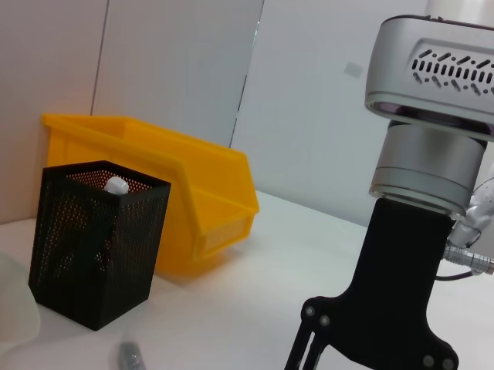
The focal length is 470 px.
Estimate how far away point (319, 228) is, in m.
0.77
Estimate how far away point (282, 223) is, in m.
0.75
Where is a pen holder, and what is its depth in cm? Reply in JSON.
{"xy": [95, 250], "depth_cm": 35.0}
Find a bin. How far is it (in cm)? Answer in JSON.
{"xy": [213, 206], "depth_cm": 57.4}
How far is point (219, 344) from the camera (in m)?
0.38
